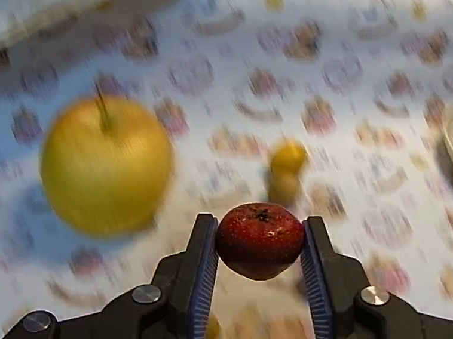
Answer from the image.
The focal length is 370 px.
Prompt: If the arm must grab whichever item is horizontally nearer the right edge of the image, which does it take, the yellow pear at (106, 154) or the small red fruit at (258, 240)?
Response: The small red fruit

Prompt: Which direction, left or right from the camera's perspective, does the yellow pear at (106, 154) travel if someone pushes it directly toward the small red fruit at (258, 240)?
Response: Right

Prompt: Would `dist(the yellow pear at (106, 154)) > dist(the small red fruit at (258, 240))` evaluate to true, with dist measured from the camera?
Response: Yes

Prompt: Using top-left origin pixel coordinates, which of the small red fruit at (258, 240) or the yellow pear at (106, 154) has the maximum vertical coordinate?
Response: The small red fruit

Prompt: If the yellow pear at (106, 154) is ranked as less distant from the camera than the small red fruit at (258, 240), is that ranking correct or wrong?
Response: Wrong

